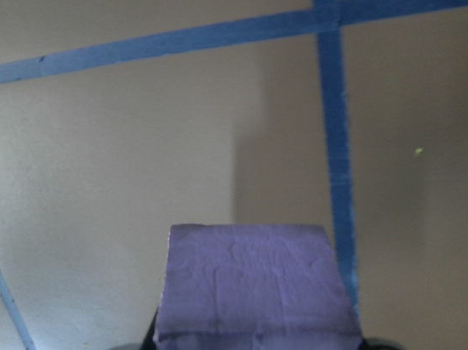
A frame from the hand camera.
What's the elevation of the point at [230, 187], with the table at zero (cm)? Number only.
0.0

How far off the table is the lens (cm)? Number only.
17.3

